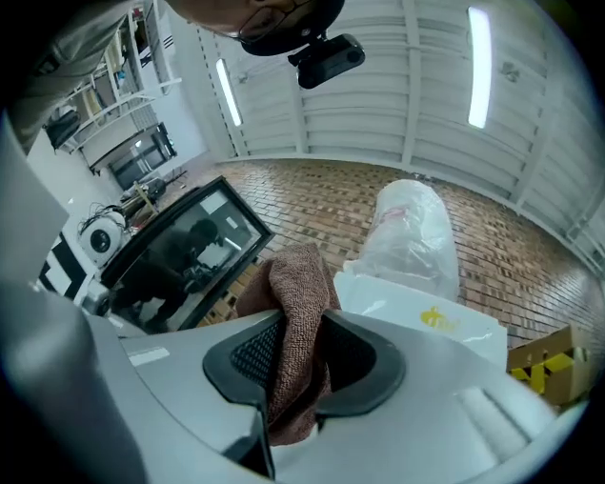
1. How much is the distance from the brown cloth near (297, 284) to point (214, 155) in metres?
4.04
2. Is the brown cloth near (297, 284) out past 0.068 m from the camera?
Yes.
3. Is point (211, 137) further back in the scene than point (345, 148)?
Yes.
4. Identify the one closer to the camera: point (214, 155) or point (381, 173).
point (381, 173)
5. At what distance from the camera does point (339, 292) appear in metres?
0.18
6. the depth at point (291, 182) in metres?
1.35
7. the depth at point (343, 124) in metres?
1.61
